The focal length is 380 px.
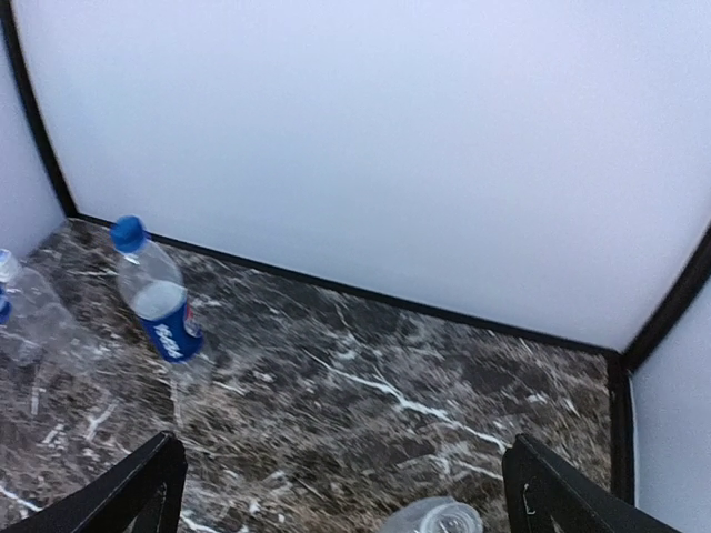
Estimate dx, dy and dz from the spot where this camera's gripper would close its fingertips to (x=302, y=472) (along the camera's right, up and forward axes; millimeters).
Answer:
(-46, -167, 273)

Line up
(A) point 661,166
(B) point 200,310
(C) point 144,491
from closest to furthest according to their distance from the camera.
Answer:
(C) point 144,491, (A) point 661,166, (B) point 200,310

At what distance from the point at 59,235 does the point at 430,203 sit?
0.777 meters

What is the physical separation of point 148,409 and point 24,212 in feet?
2.028

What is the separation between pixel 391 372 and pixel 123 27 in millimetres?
623

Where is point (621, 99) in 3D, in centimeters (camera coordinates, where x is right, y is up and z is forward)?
(28.0, 17.0, 28.8)

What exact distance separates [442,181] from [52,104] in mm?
768

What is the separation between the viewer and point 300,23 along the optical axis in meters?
0.360

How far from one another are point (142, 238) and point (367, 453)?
31.7 cm

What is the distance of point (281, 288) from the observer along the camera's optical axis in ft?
1.872

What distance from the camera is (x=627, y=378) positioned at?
1.510ft

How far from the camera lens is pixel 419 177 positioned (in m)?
0.437

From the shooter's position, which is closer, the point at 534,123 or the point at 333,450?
the point at 534,123

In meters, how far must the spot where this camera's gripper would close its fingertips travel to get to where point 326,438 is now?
0.335

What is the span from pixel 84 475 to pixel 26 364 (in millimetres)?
239

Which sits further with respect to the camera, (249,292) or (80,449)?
(249,292)

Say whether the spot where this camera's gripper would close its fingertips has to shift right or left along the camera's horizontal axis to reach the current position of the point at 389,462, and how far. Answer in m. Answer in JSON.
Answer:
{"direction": "right", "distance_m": 0.048}

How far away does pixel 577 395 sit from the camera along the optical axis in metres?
0.420

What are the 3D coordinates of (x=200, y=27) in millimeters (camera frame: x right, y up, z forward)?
(-183, 306, 394)

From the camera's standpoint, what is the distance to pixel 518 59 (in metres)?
0.310

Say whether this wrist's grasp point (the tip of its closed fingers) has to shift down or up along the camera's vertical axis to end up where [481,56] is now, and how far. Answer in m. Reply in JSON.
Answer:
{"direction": "up", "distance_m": 0.262}

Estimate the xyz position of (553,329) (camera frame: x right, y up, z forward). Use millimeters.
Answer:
(313, -92, 506)

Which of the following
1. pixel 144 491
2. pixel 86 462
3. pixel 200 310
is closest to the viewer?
pixel 144 491

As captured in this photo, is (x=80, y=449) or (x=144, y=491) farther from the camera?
(x=80, y=449)

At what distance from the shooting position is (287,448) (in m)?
0.387

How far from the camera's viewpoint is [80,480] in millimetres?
329

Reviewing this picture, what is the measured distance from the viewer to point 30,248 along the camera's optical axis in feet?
2.240
